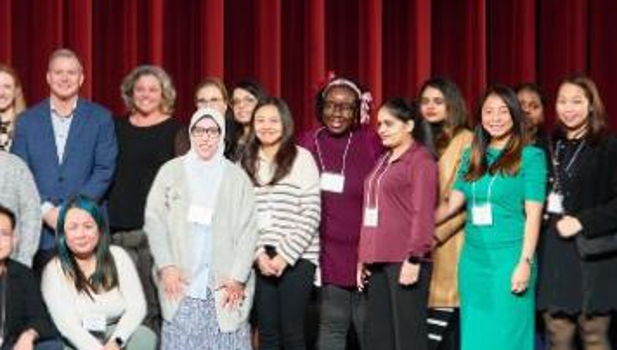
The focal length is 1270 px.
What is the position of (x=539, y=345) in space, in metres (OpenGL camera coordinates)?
(0.89, -0.67, -5.12)

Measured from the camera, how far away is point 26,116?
5.15 meters

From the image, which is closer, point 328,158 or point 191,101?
point 328,158

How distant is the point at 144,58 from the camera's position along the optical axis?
695cm

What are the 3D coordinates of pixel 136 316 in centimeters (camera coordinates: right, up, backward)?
(-65, -54, -479)

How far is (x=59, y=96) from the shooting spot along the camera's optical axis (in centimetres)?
512

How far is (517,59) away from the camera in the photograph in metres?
7.22

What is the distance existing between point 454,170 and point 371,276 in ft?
1.67

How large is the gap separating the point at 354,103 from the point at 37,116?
130 cm

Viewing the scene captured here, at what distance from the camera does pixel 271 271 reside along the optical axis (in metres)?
4.83

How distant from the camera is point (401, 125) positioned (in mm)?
4752

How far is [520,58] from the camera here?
7201 mm

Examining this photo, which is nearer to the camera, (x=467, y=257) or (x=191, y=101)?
(x=467, y=257)

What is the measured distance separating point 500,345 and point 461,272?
0.97 ft

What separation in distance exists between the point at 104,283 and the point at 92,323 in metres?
0.16

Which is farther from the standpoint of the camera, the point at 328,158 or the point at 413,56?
the point at 413,56

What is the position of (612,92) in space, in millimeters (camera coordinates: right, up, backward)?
(1673, 459, -7303)

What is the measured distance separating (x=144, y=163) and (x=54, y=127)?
40 cm

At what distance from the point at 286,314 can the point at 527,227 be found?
965 mm

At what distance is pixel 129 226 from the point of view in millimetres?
5241

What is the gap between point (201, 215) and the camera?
4.70 m
